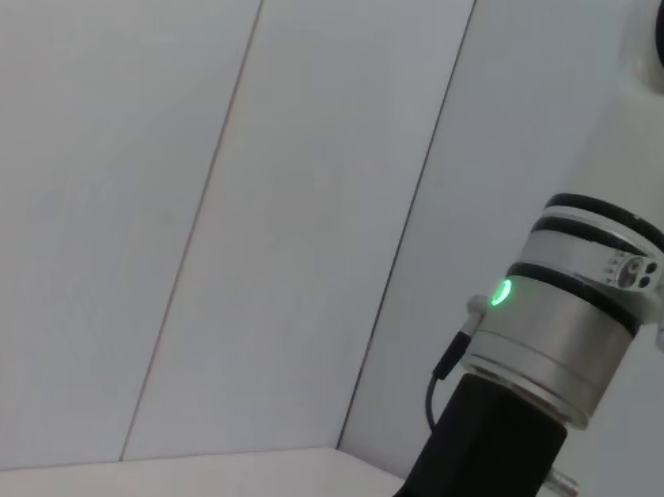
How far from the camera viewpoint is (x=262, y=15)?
0.719m

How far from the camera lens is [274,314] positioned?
2.769ft

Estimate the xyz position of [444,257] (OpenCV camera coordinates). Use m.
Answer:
(0.137, 0.011, 1.010)

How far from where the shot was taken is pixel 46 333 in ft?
2.006

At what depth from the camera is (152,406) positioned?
0.728 meters

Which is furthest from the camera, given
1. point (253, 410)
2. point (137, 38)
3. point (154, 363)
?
point (253, 410)

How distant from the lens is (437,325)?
39.35 inches

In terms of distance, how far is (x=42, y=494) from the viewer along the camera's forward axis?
59.6cm

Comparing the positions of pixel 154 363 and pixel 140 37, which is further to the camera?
pixel 154 363

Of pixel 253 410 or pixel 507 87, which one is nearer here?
pixel 253 410

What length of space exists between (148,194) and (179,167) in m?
0.038

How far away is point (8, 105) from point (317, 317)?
1.495 ft

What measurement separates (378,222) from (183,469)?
0.373 m

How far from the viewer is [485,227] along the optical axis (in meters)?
0.995

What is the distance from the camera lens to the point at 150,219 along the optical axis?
66.6 centimetres

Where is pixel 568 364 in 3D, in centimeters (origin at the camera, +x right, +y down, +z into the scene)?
(11.2, 5.6, 40.0)

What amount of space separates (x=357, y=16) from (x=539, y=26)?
28.0cm

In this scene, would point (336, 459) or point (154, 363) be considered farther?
point (336, 459)

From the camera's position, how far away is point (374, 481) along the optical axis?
930mm

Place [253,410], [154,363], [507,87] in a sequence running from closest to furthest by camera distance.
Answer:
[154,363], [253,410], [507,87]

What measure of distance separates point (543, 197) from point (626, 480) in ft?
1.057

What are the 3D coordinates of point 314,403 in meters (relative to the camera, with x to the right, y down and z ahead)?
(-0.021, 0.181, 0.959)

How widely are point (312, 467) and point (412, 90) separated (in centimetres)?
44.2
